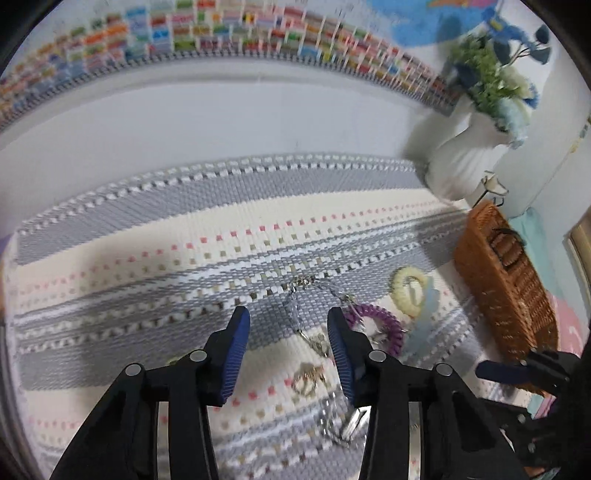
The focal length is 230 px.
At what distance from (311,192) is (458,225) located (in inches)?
10.44

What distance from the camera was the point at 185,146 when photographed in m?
0.191

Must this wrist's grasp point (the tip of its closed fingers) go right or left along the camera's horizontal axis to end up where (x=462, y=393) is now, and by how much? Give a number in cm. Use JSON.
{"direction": "right", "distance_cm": 5.5}

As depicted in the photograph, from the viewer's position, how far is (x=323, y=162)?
0.858ft

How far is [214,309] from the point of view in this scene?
154mm

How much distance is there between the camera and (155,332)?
0.133m

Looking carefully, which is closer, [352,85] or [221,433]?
[221,433]

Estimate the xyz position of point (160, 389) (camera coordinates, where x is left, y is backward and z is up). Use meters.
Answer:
(0.045, -0.058, -0.047)

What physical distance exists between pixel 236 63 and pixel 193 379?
22.0 cm

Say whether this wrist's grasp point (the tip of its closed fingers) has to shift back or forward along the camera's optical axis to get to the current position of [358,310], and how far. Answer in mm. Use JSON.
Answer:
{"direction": "forward", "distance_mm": 43}

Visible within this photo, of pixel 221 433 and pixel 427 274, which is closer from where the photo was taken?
pixel 221 433

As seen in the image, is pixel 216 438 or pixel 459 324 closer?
pixel 216 438

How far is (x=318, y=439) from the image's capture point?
11.7 cm

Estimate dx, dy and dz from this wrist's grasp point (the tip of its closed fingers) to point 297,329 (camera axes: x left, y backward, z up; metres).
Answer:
(-0.005, -0.030, -0.022)

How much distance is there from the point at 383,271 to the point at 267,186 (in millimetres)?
141

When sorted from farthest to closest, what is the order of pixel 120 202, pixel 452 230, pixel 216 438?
pixel 452 230
pixel 120 202
pixel 216 438

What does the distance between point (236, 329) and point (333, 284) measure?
0.112m

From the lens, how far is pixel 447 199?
314 mm

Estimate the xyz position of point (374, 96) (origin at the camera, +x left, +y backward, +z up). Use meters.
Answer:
(-0.103, -0.220, 0.191)

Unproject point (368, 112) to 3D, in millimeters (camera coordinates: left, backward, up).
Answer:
(-98, -240, 178)

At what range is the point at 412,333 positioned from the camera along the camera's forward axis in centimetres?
17.8

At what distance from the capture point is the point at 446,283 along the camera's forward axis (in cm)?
22.1

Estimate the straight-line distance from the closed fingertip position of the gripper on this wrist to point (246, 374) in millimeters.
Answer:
55

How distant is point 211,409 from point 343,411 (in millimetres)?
92

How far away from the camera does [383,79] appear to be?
0.199m

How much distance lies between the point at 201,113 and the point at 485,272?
33.3cm

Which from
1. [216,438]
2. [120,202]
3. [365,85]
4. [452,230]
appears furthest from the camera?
[452,230]
